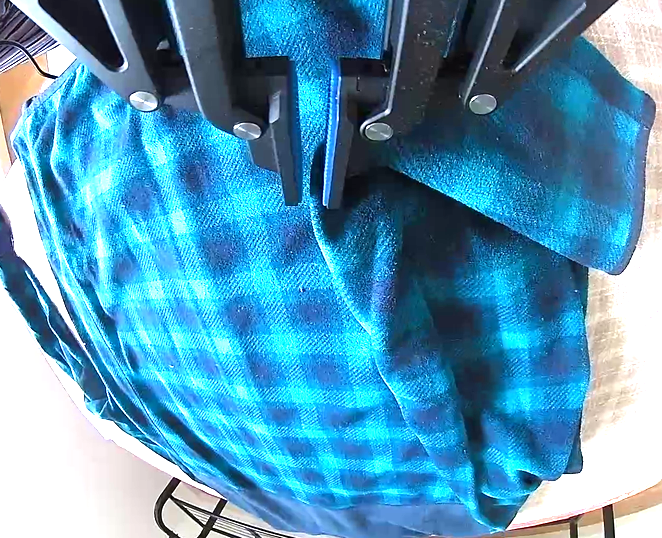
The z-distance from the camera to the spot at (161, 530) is 113.7 centimetres.
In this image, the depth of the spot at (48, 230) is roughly 24.2 centimetres.
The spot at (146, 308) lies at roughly 24.4 centimetres from the camera.
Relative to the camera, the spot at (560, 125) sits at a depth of 10.7 centimetres.
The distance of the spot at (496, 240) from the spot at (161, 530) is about 189.4 centimetres.
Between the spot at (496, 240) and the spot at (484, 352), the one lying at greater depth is the spot at (484, 352).
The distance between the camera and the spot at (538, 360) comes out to 16.2 centimetres.
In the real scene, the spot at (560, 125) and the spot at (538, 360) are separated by 12.7 centimetres, point to point.
